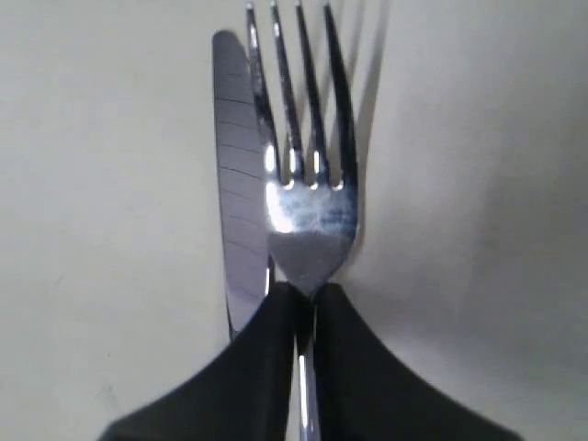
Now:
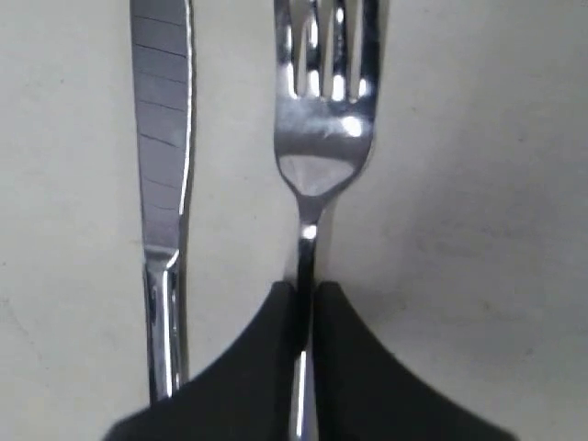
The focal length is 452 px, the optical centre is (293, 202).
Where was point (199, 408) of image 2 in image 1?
on the gripper
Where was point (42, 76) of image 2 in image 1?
[145, 191]
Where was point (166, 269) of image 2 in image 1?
hidden
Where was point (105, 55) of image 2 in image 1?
[194, 175]
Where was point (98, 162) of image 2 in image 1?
[189, 262]
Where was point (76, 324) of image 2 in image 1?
hidden
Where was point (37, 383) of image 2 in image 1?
out of view
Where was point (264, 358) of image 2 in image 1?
on the gripper
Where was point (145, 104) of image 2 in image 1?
[227, 215]
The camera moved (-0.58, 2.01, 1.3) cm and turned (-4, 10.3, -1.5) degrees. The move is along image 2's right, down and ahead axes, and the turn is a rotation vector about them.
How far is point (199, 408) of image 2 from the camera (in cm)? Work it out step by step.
Same point in image 1: it moves with the camera, so can't triangulate
Depth by eye ≈ 6.1 cm
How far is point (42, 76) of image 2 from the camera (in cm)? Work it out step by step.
Same point in image 1: (145, 191)
Lens distortion: small
Without the rotation = (145, 191) rotated by (4, -10.3, 1.5) degrees = (48, 152)
Disparity in y = 152 - 76 = 76 px
Pixels from centre = 152 - 202 = -50 px
Depth = (focal length · move down - pixels from centre · move ahead) / disparity = (452 · 2.01 - (-50) · 1.3) / 76 = (908.52 - (-65)) / 76 = 973.52 / 76 = 12.8 cm
